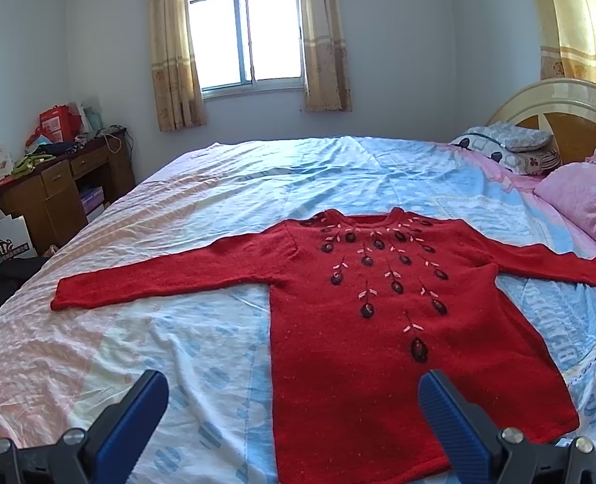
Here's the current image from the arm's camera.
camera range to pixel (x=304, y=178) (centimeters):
80
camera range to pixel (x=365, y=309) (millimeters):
331
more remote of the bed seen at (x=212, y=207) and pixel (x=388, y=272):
bed seen at (x=212, y=207)
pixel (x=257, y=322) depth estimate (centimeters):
33
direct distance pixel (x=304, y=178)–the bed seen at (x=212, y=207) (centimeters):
26
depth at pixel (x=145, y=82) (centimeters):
207
